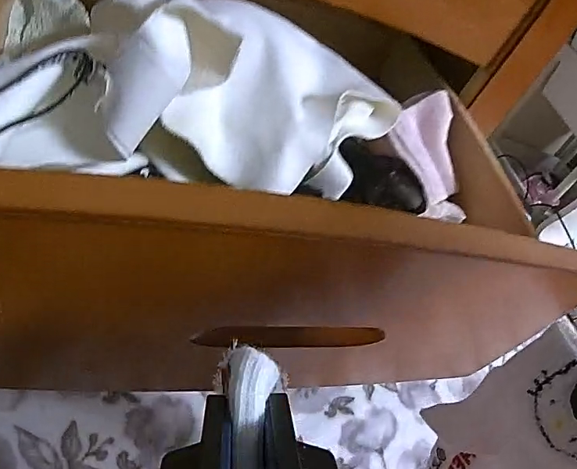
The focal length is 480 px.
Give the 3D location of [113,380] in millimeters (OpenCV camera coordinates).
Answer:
(-88, 74, 224)

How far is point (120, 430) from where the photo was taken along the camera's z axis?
333mm

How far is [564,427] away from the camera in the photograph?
160 mm

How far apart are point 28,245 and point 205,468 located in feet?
0.288

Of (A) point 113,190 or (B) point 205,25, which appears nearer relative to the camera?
(A) point 113,190

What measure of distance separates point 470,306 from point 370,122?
111mm

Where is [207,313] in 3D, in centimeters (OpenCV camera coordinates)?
(-3.2, 3.1, 18.4)

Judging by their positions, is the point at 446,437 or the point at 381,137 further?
the point at 381,137

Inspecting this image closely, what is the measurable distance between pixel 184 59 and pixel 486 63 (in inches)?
11.71

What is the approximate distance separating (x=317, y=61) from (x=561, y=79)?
76.2cm

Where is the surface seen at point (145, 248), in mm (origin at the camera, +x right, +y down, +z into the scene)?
(-44, 4, 143)

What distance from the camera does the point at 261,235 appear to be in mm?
150

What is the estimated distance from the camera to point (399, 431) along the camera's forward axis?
0.438 m

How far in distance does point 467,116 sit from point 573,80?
58.9 centimetres

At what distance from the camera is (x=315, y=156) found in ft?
0.701

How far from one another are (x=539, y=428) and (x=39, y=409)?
1.098 feet

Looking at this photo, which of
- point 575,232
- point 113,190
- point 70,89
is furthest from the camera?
point 575,232

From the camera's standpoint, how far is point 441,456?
199mm

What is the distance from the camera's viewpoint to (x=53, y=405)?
1.051ft

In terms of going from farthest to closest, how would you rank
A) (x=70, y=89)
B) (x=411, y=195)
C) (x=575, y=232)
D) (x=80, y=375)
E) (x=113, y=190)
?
(x=575, y=232) > (x=411, y=195) > (x=80, y=375) > (x=70, y=89) > (x=113, y=190)

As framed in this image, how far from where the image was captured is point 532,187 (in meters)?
0.980

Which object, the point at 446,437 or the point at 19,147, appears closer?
the point at 19,147

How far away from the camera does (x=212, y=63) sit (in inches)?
7.41
